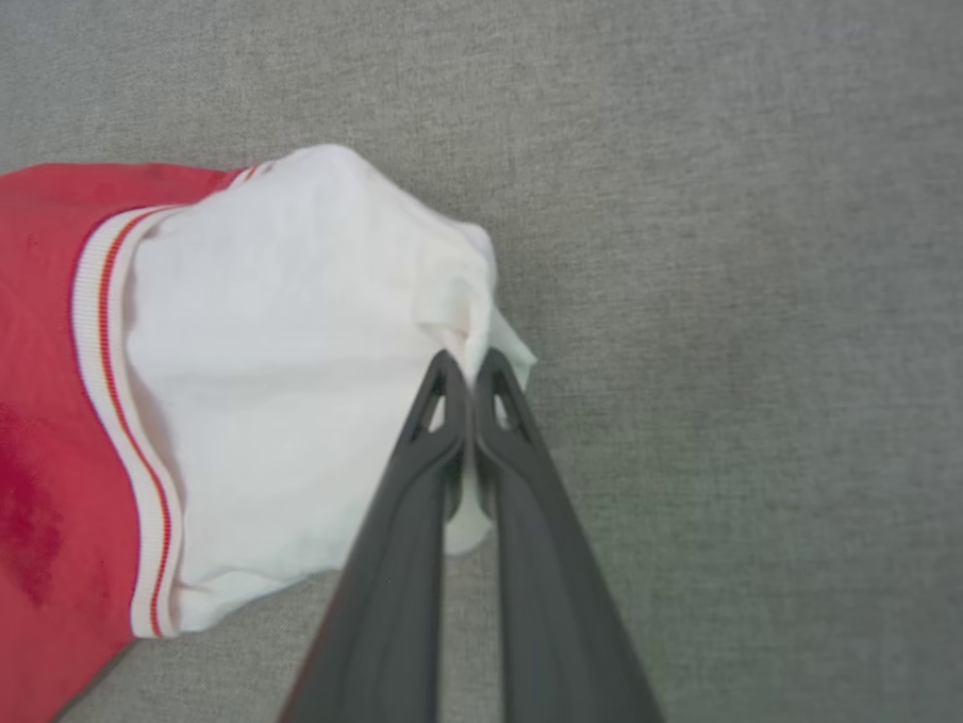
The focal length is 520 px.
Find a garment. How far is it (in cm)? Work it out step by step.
Location: (17, 359)
Edge pixels: (133, 166), (164, 635)
Apparent size = sqrt((164 - 133)^2 + (635 - 166)^2) = 470 px
Actual size: about 14.2 cm
Depth = focal length * actual size / apparent size = 520 * 14.2 / 470 = 15.7 cm
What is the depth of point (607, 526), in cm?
13.2
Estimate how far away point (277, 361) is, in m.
0.120
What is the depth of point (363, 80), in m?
0.165
